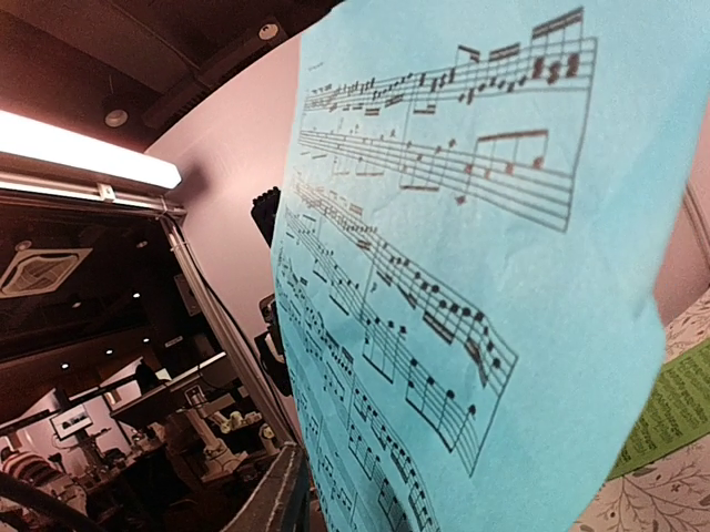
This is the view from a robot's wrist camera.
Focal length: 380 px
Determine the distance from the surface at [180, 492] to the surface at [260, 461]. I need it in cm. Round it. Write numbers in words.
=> Two hundred fifty-four centimetres
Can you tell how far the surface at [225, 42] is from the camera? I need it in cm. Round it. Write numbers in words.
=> Two hundred thirty-two centimetres
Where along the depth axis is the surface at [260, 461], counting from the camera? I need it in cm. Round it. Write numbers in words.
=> One hundred fifteen centimetres
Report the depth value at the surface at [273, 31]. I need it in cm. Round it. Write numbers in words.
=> Two hundred thirty centimetres
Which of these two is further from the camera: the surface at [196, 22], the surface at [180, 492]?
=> The surface at [180, 492]
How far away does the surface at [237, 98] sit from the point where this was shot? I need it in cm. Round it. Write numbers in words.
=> Seventy-seven centimetres
